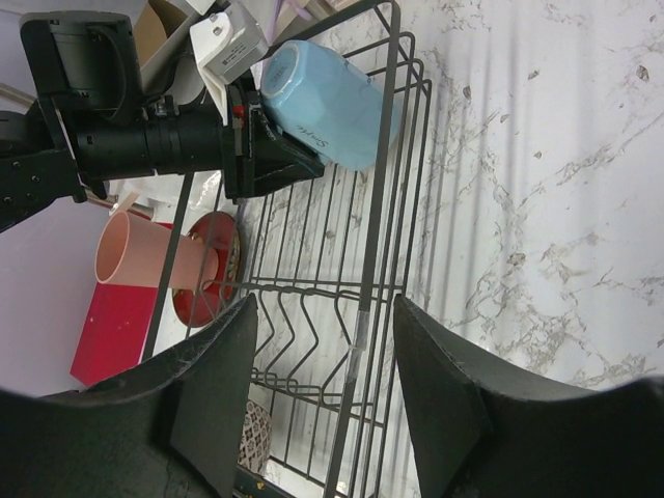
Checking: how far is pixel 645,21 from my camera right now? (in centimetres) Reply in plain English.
Pixel 645,21 is at a depth of 28.4 cm.
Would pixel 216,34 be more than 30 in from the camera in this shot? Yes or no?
no
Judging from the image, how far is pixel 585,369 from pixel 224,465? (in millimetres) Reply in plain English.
The vector from pixel 585,369 to pixel 224,465 has a length of 246 mm.
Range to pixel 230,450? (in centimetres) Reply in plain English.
In camera coordinates, pixel 230,450 has a depth of 10.6 cm.
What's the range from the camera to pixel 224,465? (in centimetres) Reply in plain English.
Seen from the camera, pixel 224,465 lies at a depth of 10.1 cm.
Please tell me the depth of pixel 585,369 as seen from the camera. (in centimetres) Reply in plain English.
The distance between the lens and pixel 585,369 is 25.6 cm.
